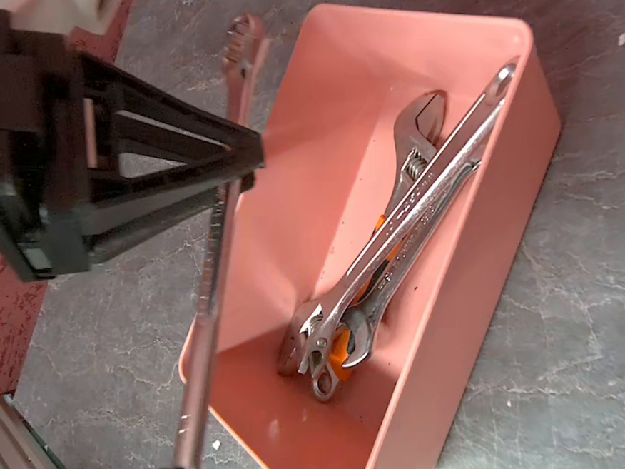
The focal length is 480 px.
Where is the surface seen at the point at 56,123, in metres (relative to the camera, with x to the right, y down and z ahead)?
(-0.092, -0.039, 0.199)

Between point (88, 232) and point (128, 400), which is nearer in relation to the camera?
point (88, 232)

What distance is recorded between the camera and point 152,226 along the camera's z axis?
0.232 meters

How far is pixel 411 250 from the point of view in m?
0.288

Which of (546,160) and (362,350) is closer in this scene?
(546,160)

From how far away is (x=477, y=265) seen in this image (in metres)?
0.226

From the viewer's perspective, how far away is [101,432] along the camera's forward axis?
54.8cm

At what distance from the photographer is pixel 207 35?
0.571 m

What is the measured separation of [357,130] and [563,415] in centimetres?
22.0

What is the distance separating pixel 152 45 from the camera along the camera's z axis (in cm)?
66.3

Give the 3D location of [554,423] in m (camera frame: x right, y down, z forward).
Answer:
(0.127, 0.093, 0.234)

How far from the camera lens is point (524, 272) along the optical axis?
10.23 inches

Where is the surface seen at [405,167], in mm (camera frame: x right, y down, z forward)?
(64, -42, 316)

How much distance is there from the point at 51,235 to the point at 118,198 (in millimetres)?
26

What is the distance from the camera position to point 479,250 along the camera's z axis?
0.729 ft

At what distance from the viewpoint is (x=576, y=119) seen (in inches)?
10.00

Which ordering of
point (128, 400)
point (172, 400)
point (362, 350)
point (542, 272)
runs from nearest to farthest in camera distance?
point (542, 272) < point (362, 350) < point (172, 400) < point (128, 400)

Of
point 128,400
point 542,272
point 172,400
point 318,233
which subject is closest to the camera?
point 542,272

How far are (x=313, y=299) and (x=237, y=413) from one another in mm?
101

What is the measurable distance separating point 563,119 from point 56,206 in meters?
0.252

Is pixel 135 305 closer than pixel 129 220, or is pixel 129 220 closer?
pixel 129 220

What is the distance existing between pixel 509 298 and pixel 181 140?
19.1 centimetres

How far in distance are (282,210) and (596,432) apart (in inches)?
8.84
